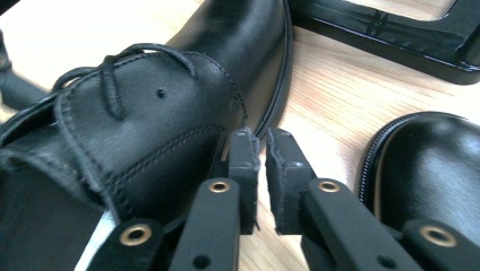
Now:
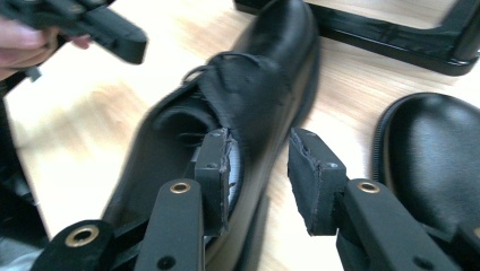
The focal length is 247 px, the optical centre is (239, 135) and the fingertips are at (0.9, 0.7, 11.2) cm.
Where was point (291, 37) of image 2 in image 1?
[250, 27]
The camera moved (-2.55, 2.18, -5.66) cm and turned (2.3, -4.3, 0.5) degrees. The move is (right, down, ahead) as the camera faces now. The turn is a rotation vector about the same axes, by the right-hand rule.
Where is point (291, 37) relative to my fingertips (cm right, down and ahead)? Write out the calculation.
Match in image 1: (250, 27)
Lens distortion: small
Corrected for the turn = (250, 27) rotated by (-2.3, 4.3, -0.5) degrees = (267, 38)
Shift in x = 267 - 291 = -24 px
Pixels from centre = 267 - 239 = 28 px
Depth = (focal length * move right - pixels from centre * move ahead) / shift = (247 * (-2.55) - 28 * (-5.66)) / (-24) = (-629.85 - (-158.48)) / (-24) = -471.37 / (-24) = 19.6 cm
Right of the camera = (x - centre x) * depth / focal length = (291 - 239) * 19.6 / 247 = 4.1 cm
Down from the camera = (y - centre y) * depth / focal length = (37 - 135) * 19.6 / 247 = -7.8 cm
Offset = (right, down, depth) - fingertips = (4.1, -7.8, 19.6) - (0.9, 0.7, 11.2) = (3.2, -8.5, 8.4) cm
Between the fingers? no
